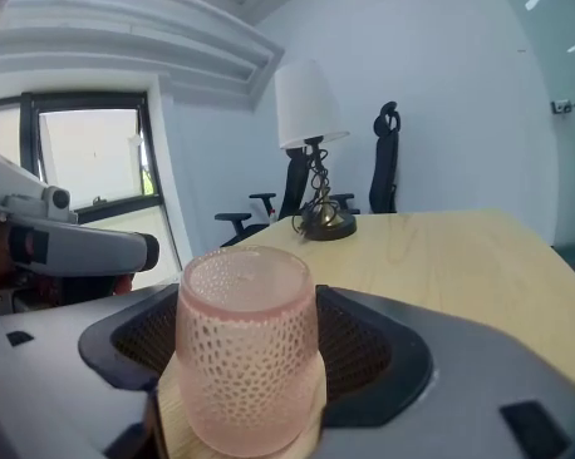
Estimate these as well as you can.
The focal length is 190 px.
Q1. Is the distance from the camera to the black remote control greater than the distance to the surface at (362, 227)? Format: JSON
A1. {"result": null}

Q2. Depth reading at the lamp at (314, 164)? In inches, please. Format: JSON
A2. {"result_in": 16.0}

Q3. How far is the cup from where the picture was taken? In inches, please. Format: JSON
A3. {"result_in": 2.8}

